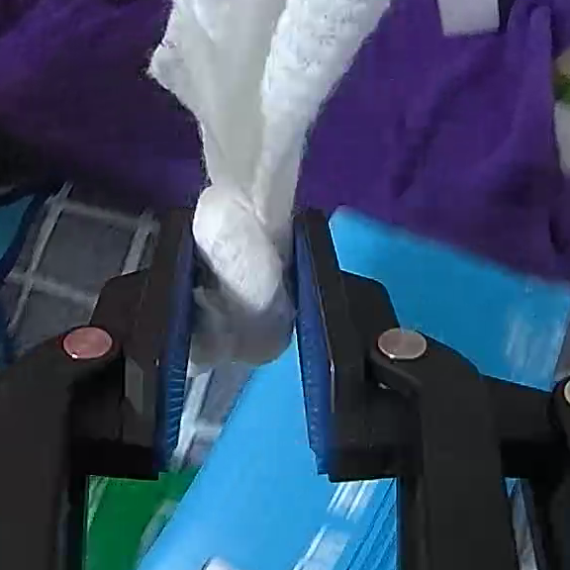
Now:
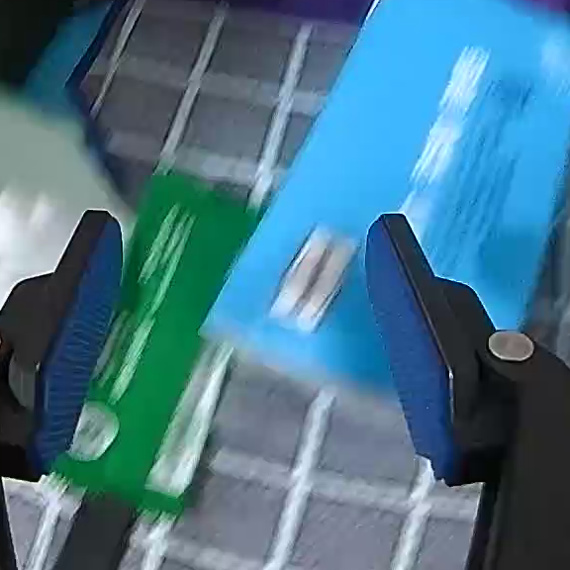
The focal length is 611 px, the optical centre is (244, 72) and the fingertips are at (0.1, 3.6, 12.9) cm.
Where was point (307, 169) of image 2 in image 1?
[204, 503]
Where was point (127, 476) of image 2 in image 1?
out of view
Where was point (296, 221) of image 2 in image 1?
[194, 547]
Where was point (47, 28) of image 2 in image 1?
out of view
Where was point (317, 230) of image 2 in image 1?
[213, 562]
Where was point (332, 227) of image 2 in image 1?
[229, 562]
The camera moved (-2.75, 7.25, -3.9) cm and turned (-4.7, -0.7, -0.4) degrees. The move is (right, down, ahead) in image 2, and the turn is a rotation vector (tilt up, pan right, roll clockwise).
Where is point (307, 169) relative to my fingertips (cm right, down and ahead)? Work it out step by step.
Same point in image 1: (204, 503)
Lens distortion: too large to triangulate
Depth by eye ≈ 19.1 cm
Right of the camera = (x - centre x) · depth / focal length = (307 - 244) · 19.1 / 611 = 2.0 cm
Down from the camera = (y - centre y) · depth / focal length = (169 - 72) · 19.1 / 611 = 3.0 cm
From the fingertips = (right, down, depth) - fingertips = (2.0, 3.0, 19.1) - (0.1, 3.6, 12.9) = (1.9, -0.6, 6.2) cm
Is that point where the fingertips would close? no
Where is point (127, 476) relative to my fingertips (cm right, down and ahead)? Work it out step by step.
Same point in image 1: out of view, so can't triangulate
Depth by eye ≈ 17.4 cm
Right of the camera ≈ -4.0 cm
Down from the camera ≈ 13.9 cm
From the fingertips = (right, down, depth) - fingertips = (-4.0, 13.9, 17.4) - (0.1, 3.6, 12.9) = (-4.1, 10.3, 4.5) cm
Is that point where the fingertips would close? no
